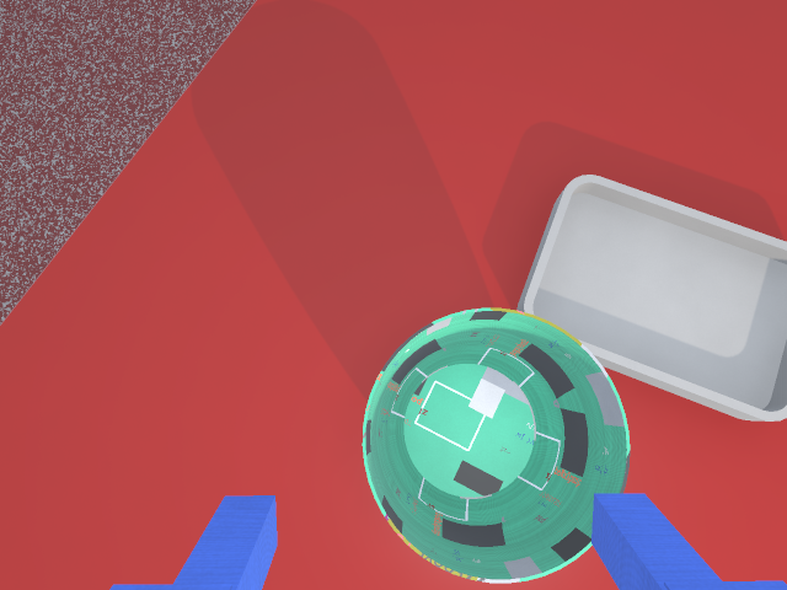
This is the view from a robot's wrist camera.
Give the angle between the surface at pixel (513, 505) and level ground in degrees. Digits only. 75
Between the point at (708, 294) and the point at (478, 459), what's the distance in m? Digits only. 0.155
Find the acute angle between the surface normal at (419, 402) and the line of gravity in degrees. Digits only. 0
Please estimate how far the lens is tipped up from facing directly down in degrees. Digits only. 12
